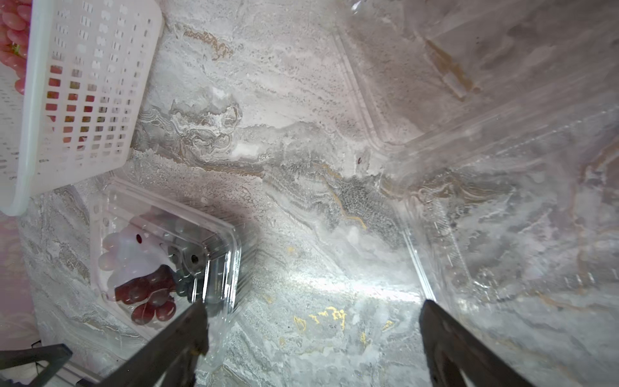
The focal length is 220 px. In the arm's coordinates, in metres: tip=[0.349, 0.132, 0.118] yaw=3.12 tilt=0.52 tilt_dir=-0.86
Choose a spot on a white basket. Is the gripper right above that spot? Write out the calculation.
White basket: pixel (95, 38)
Spot straight below the gripper: (354, 239)
Offset right in the picture ≈ -0.213 m
Offset up in the picture ≈ 0.163 m
Picture right, in the arm's axes = (cos(yaw), sin(yaw)) = (cos(3.12), sin(3.12)) = (-1.000, 0.022)
Picture up, in the arm's axes = (-sin(yaw), cos(yaw)) = (-0.022, -1.000)
Move = offset right * picture right + offset up * picture up = -0.213 * (-1.000, 0.022) + 0.163 * (-0.022, -1.000) = (0.209, -0.168) m
Goal = tip + move = (0.349, 0.132) + (0.209, -0.168) = (0.558, -0.036) m
Length of the move = sqrt(0.209^2 + (-0.168)^2) = 0.268 m
Lined up (within 0.02 m)? 0.268 >= 0.02, so no
